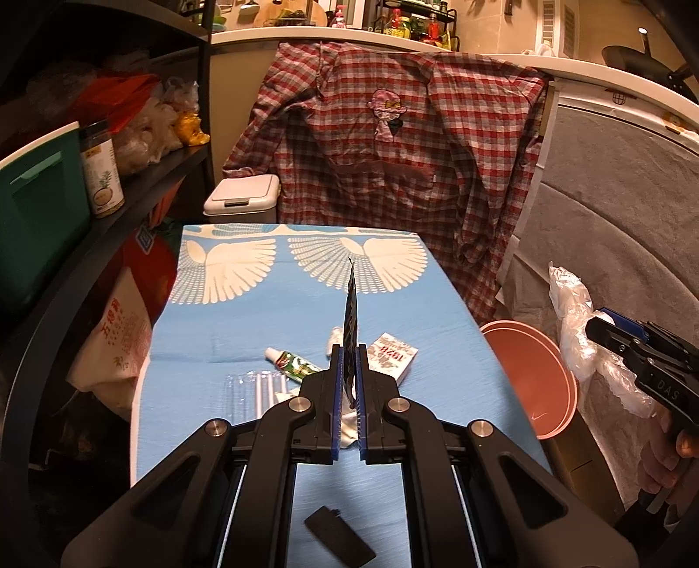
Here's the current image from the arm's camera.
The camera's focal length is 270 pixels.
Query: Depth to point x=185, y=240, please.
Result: 0.42 m.
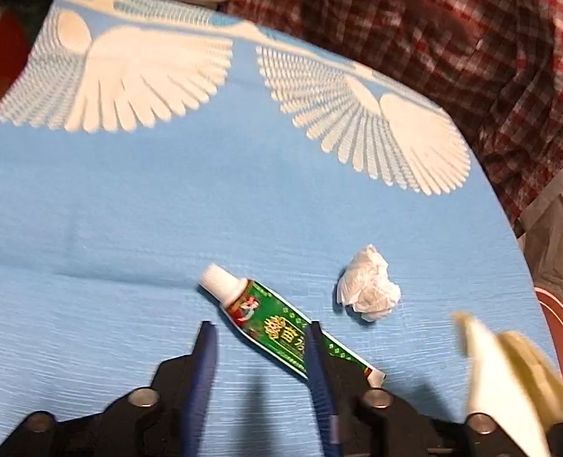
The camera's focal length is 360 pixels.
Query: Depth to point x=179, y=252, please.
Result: 0.18 m.
